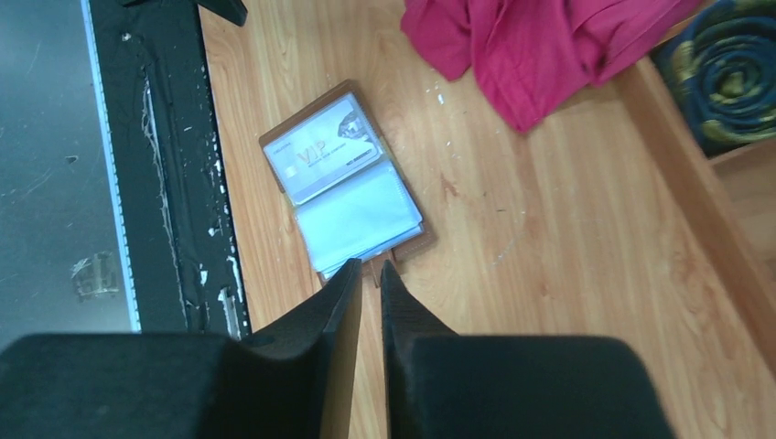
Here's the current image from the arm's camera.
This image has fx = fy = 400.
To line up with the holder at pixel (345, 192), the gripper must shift left.
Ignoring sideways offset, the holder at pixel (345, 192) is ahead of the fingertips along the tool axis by 15 cm.
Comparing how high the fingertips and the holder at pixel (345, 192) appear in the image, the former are lower.
